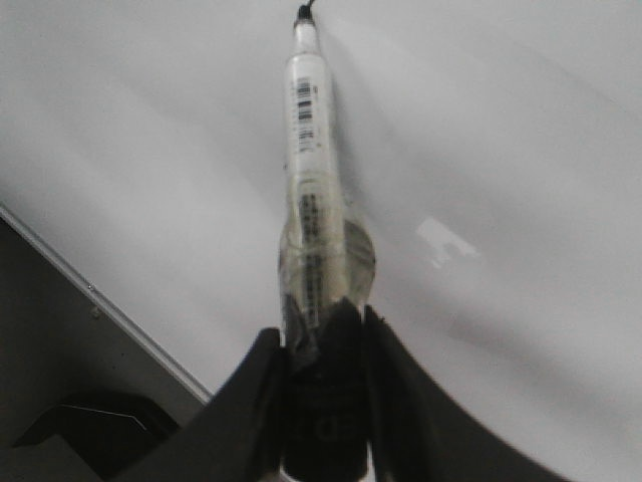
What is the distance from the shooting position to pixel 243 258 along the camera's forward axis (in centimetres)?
25.1

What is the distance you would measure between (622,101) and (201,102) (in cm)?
15.6

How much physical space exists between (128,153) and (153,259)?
2.81 inches

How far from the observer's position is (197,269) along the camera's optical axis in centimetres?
28.1

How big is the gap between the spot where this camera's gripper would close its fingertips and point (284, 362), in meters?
0.02

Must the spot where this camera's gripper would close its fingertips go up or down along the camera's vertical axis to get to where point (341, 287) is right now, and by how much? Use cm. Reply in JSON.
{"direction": "up", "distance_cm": 1.9}

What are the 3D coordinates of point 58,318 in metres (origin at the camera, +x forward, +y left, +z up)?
(1.076, 0.560, -0.193)

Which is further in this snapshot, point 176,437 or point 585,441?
point 585,441

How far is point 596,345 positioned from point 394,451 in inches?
4.97

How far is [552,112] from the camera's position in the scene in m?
0.14

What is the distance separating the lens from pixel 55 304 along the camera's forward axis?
1085mm

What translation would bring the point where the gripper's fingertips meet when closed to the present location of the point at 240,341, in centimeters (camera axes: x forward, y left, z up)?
(17.6, 4.9, -3.4)

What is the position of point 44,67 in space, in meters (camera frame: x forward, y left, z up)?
(0.267, 0.147, 0.087)

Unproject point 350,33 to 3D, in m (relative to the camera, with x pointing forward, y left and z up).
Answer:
(0.161, -0.011, 0.063)

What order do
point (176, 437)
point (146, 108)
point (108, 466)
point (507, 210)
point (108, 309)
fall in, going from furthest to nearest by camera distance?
point (108, 466)
point (108, 309)
point (146, 108)
point (507, 210)
point (176, 437)

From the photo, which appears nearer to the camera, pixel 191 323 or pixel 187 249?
pixel 187 249

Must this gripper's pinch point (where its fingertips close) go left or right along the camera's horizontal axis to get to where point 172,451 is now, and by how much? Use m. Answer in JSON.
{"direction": "left", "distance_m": 0.023}

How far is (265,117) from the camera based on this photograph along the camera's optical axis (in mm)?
197

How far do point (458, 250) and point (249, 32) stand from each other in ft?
0.36

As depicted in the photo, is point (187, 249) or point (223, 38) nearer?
point (223, 38)

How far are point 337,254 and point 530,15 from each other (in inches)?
3.22

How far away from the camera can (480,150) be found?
15.5 centimetres

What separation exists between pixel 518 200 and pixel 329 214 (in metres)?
0.07

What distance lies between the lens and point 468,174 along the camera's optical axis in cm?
16.1

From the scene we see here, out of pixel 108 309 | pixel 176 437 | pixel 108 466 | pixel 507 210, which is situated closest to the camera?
pixel 176 437

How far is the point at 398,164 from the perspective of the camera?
173mm

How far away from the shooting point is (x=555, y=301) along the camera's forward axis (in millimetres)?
164
